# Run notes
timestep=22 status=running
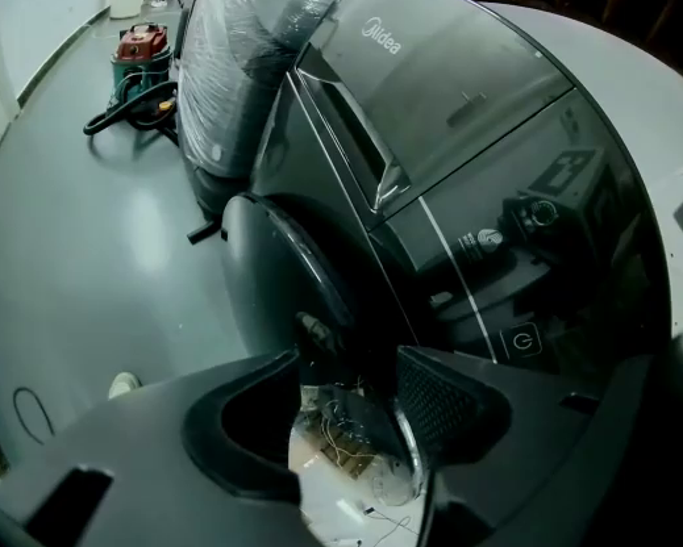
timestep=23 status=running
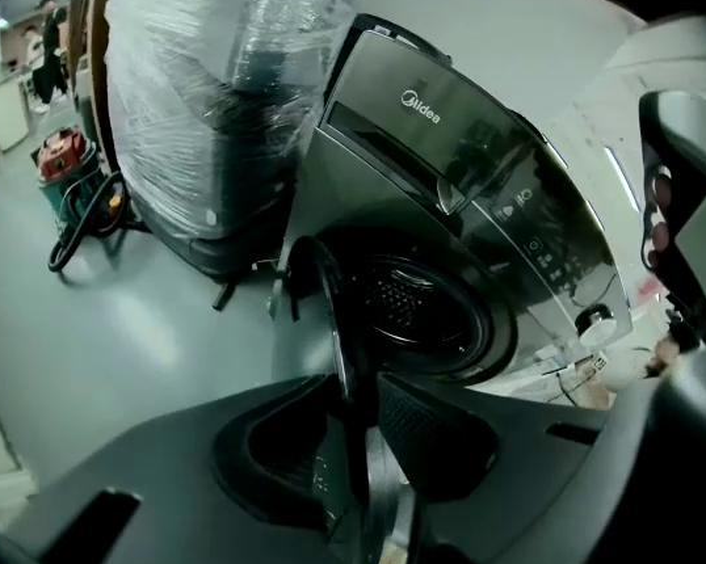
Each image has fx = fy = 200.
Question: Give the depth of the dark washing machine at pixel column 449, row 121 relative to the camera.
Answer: 153 millimeters

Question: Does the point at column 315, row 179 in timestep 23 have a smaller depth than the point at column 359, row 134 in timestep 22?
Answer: No

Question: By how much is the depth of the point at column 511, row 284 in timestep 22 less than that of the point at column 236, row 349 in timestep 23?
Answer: 572 millimeters

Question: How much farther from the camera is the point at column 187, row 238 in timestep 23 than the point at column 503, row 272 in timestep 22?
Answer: 464 millimeters

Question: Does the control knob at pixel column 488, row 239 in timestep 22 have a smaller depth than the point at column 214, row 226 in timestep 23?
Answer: Yes

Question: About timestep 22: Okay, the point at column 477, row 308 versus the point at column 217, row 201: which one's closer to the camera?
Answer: The point at column 477, row 308

